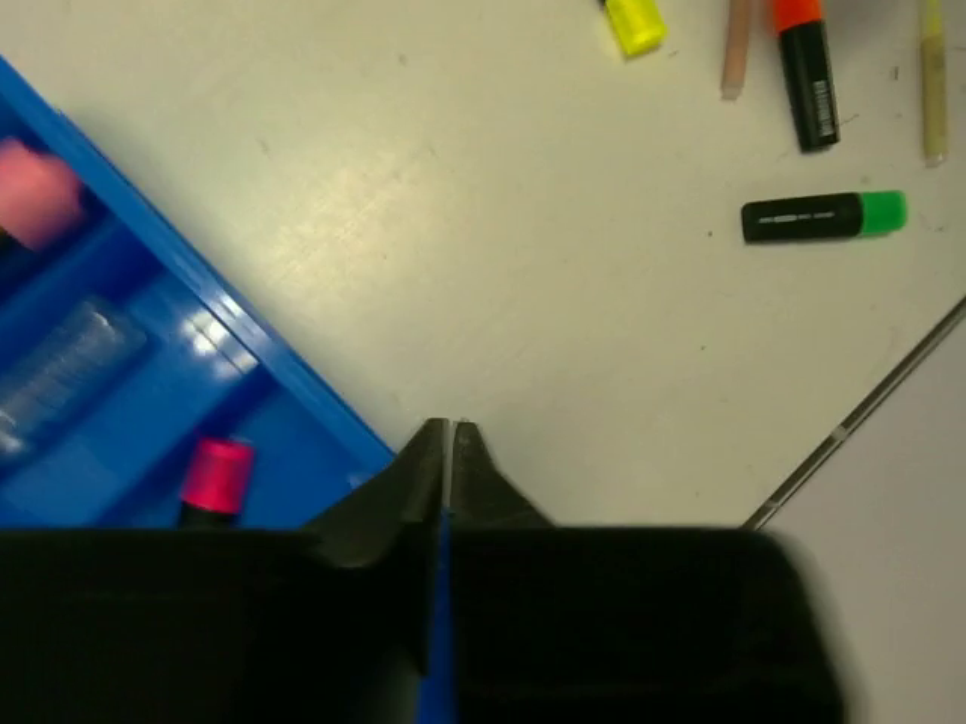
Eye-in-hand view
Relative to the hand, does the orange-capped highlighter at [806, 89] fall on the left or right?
right
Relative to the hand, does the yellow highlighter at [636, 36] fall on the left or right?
right
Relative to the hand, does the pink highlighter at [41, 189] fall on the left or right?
left
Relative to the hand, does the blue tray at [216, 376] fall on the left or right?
left
